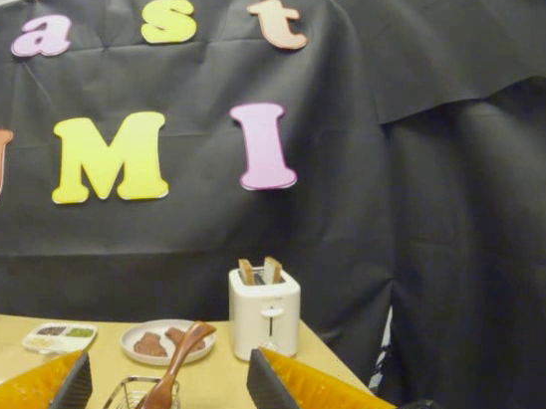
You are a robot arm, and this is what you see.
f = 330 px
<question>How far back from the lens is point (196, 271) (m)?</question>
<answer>0.913 m</answer>
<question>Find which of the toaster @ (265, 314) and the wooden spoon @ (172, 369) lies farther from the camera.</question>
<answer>The toaster</answer>
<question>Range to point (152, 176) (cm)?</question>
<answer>90.9 cm</answer>
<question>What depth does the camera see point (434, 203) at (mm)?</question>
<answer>879 mm</answer>
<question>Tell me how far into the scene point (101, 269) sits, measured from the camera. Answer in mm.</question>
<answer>825 mm</answer>
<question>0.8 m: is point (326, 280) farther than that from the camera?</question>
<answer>Yes</answer>
